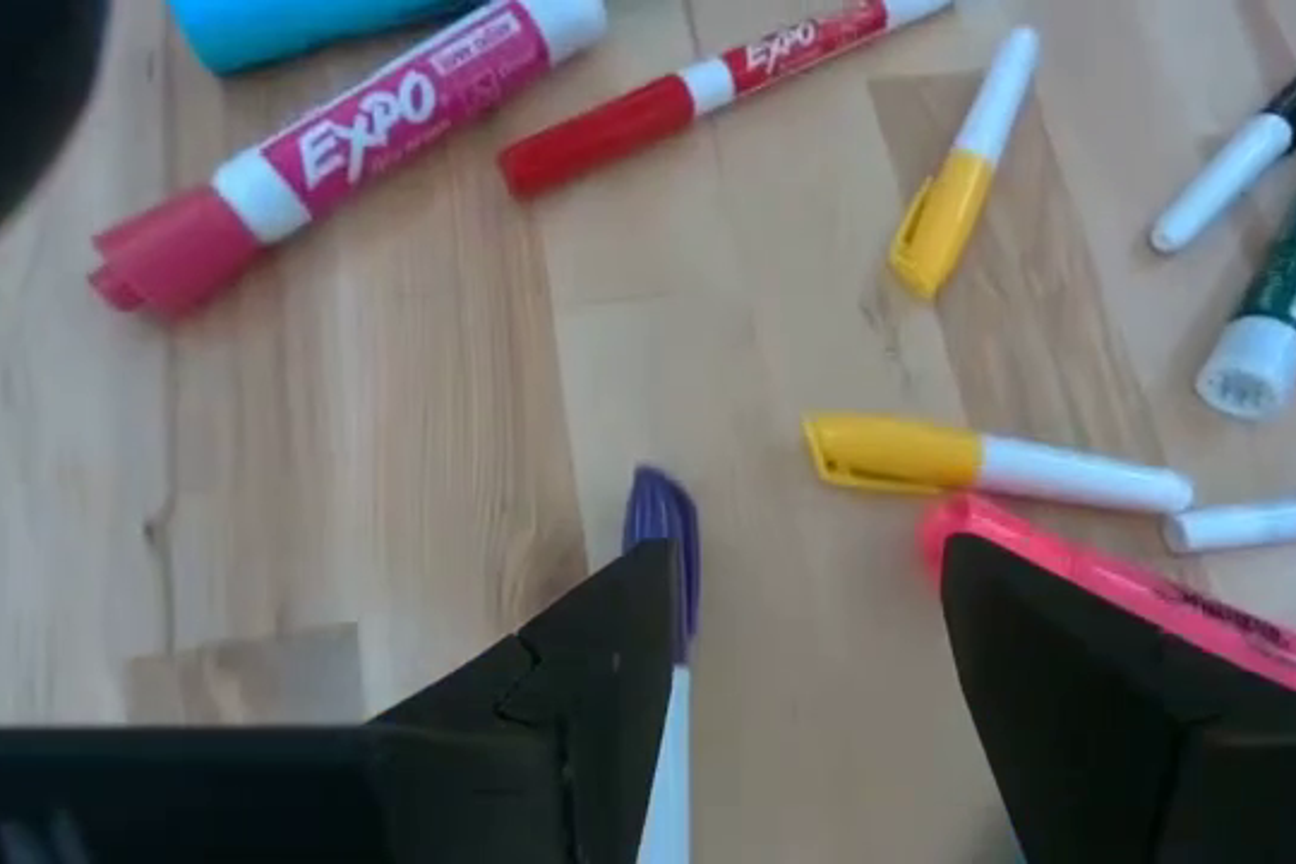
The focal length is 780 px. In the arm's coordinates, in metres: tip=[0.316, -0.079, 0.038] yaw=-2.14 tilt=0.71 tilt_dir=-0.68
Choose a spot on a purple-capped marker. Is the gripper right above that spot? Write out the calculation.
Purple-capped marker: at (663, 519)
Going straight down, the gripper lands at: (776, 621)
Offset right in the picture ≈ -0.023 m
Offset up in the picture ≈ 0.017 m
Picture right, in the arm's axes = (cos(yaw), sin(yaw)) = (cos(-2.14), sin(-2.14)) = (-0.539, -0.842)
Picture up, in the arm's axes = (-sin(yaw), cos(yaw)) = (0.842, -0.539)
Move = offset right * picture right + offset up * picture up = -0.023 * (-0.539, -0.842) + 0.017 * (0.842, -0.539) = (0.027, 0.010) m
Target = tip + move = (0.316, -0.079) + (0.027, 0.010) = (0.343, -0.069) m
Distance to move = sqrt(0.027^2 + 0.010^2) = 0.029 m
Lined up (within 0.02 m)? 0.029 >= 0.02, so no
